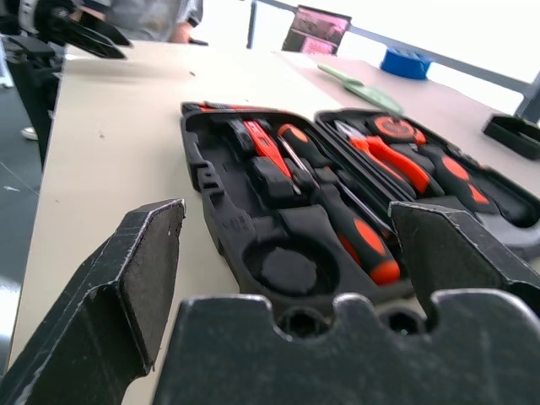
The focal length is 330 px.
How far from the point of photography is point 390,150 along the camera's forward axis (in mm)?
341

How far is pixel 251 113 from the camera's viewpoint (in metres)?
0.363

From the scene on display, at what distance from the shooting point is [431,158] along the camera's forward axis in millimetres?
345

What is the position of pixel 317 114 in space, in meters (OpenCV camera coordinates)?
(0.059, -0.101, 0.400)

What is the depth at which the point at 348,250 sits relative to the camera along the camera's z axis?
222 mm

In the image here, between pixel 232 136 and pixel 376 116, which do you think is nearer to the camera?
pixel 232 136

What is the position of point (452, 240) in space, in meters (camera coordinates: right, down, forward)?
(0.040, 0.009, 0.072)

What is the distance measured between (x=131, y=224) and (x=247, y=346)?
0.042 m

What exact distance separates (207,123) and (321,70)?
0.405 meters

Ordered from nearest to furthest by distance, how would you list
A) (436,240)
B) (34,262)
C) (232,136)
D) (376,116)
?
(436,240), (34,262), (232,136), (376,116)

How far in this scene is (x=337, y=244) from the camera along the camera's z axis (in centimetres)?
21.5

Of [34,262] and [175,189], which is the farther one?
[175,189]

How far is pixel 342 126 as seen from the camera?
39.1 centimetres

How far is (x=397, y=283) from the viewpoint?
194mm

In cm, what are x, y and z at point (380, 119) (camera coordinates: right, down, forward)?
(13.7, -9.8, 41.0)

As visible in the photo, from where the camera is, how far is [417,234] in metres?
0.088

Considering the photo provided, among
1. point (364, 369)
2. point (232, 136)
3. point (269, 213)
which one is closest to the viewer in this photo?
point (364, 369)

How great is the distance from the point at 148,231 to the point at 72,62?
0.515 meters

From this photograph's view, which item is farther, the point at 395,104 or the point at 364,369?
the point at 395,104

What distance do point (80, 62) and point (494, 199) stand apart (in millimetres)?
543

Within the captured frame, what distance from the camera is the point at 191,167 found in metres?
0.256

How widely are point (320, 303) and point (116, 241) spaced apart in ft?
0.367
